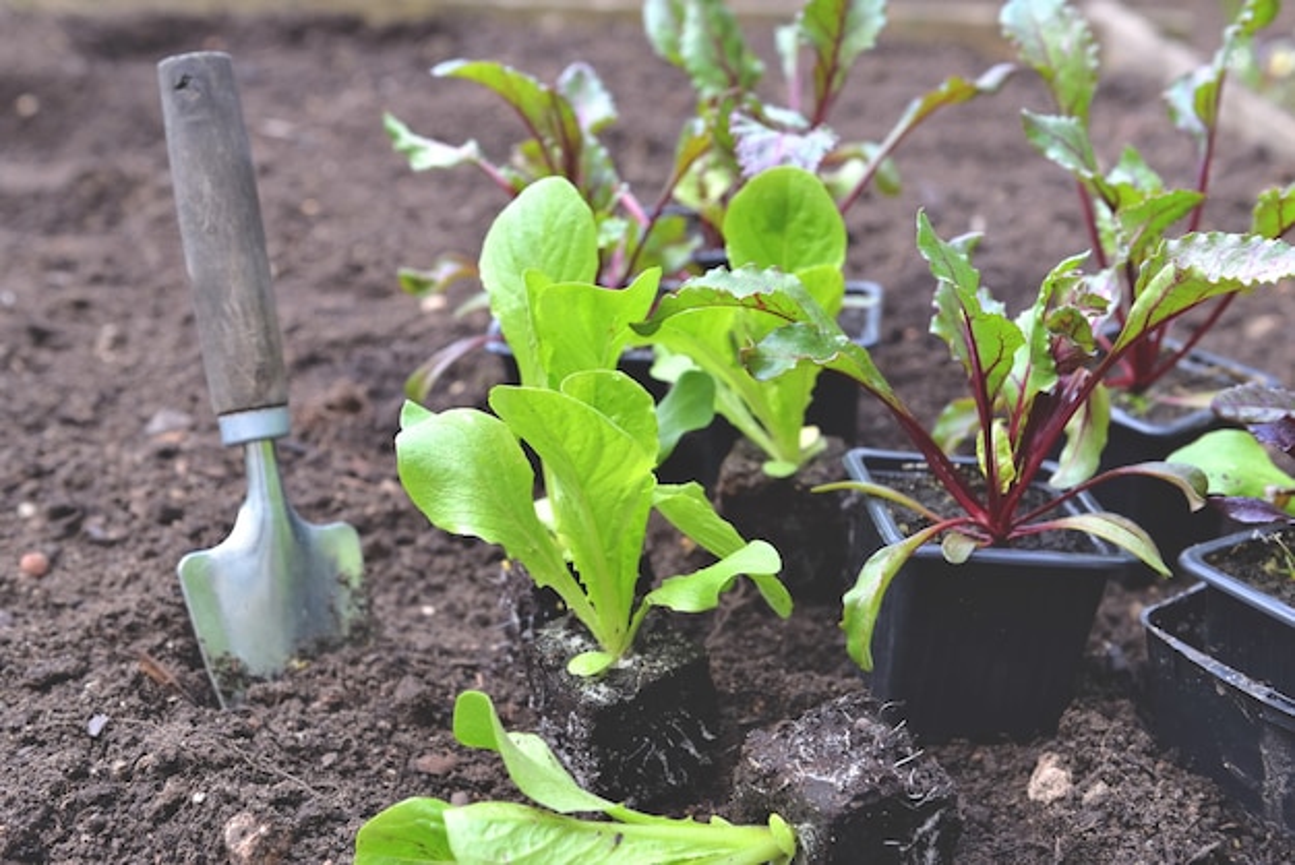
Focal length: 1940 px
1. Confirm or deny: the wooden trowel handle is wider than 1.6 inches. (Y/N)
N.
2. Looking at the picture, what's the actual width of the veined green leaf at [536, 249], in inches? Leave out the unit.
1.5
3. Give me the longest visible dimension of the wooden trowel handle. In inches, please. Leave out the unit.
5.4
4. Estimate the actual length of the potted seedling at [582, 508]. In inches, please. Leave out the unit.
7.6
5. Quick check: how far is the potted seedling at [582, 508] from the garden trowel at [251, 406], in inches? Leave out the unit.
6.0
